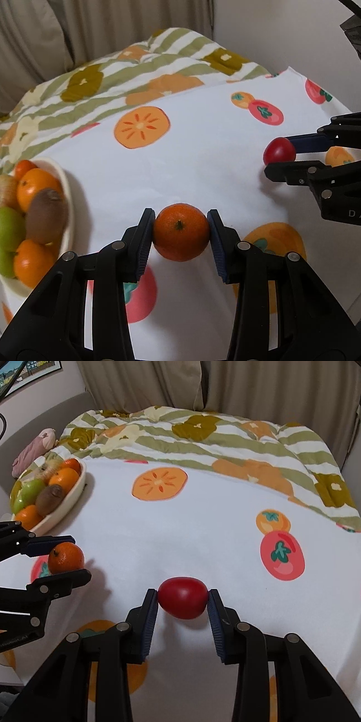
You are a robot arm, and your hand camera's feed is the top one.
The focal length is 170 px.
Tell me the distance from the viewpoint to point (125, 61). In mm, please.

610 mm

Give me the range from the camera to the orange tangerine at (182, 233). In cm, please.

9.7 cm

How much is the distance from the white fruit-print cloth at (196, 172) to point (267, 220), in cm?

9.6 cm

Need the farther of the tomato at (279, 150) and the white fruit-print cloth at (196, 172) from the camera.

the white fruit-print cloth

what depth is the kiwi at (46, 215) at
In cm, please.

11.8 cm

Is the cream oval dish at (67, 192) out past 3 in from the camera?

yep

